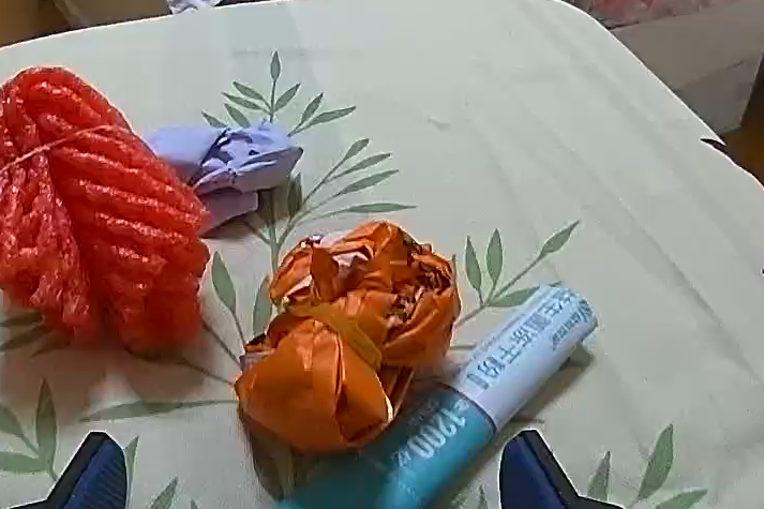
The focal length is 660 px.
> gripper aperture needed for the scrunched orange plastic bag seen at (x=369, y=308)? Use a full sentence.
The breadth of the scrunched orange plastic bag seen at (x=369, y=308) is about 4 centimetres.
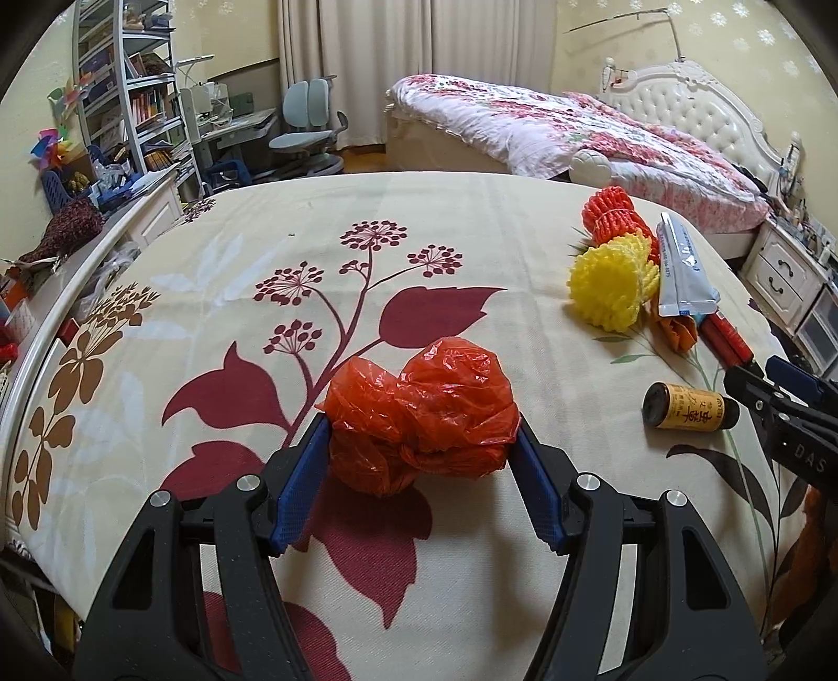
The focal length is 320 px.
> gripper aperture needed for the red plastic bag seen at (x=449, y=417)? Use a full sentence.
The breadth of the red plastic bag seen at (x=449, y=417) is about 4 centimetres.
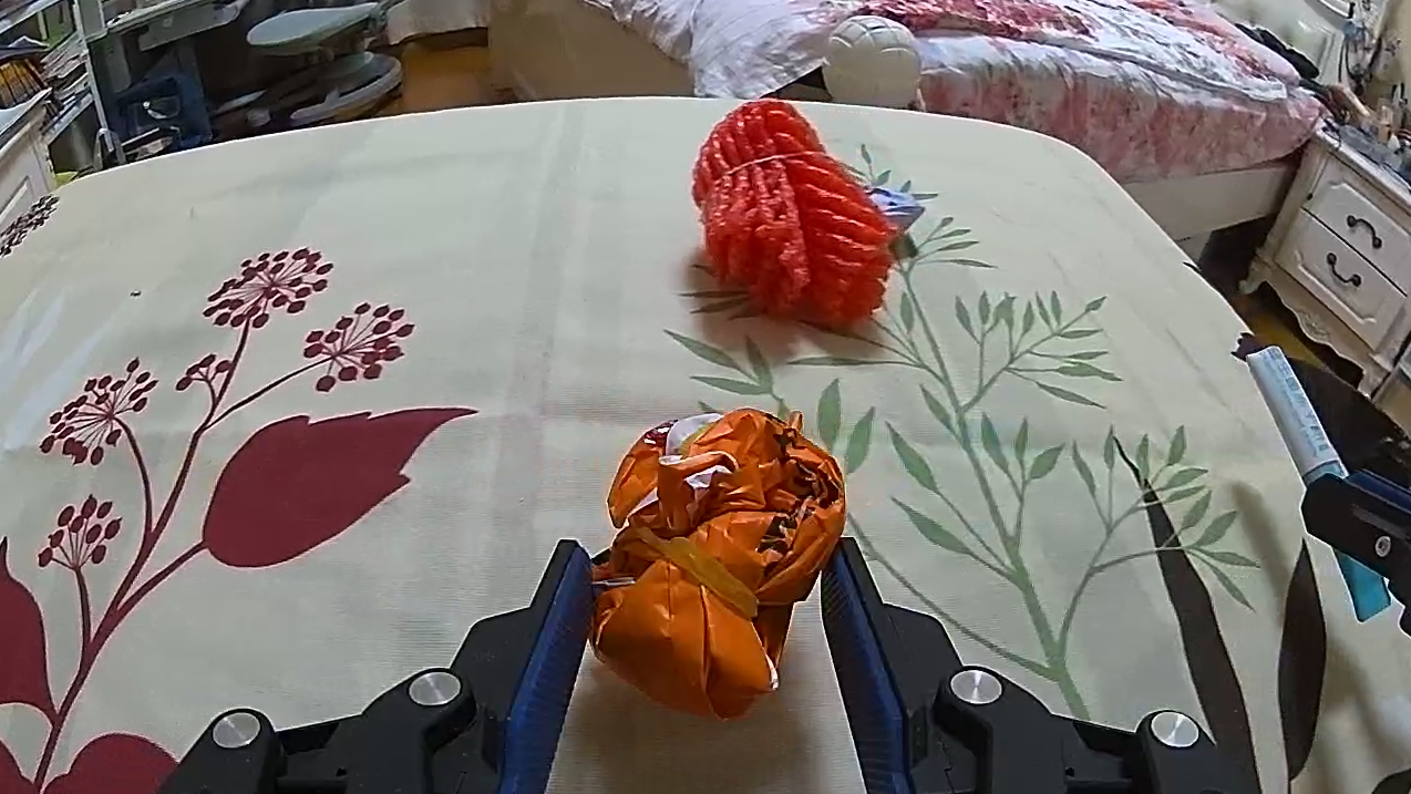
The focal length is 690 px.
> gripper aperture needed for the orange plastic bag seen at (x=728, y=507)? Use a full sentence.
The breadth of the orange plastic bag seen at (x=728, y=507) is about 4 centimetres.
